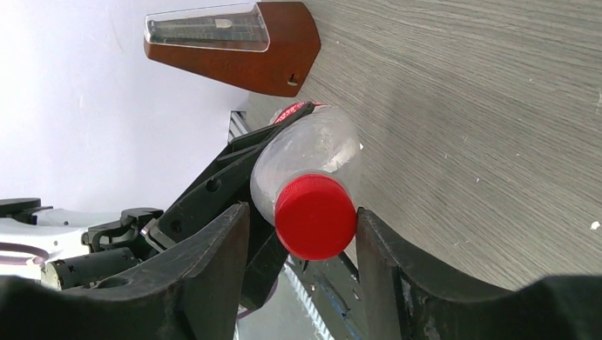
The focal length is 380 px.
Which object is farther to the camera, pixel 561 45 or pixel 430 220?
pixel 430 220

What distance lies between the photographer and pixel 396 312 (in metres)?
0.076

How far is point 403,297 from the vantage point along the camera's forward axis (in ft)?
0.233

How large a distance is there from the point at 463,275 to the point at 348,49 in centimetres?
37.2

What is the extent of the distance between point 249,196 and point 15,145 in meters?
0.635

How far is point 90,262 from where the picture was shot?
262 mm

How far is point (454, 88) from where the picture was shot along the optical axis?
29.1 centimetres

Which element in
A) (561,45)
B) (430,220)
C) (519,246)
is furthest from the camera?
(430,220)

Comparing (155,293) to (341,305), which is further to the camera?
(341,305)

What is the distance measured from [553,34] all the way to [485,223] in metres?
0.133

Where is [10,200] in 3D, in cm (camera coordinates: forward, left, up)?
(49.9, 38.4, -4.0)

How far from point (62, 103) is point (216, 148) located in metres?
0.295

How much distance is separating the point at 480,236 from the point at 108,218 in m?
0.429

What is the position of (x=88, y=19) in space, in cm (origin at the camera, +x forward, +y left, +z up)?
(61.4, 34.6, 24.5)

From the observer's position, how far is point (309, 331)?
53.3 cm

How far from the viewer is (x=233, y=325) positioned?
0.119 meters

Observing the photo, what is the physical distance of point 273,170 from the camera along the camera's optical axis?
197mm

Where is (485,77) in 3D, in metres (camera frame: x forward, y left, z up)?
(0.266, -0.132, 0.066)

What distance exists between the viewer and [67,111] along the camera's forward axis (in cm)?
67.2

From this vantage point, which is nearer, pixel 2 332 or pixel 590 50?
pixel 2 332

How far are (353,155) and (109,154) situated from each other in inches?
26.55

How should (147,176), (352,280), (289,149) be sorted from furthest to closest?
(147,176) → (352,280) → (289,149)

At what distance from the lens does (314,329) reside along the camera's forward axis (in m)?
0.521
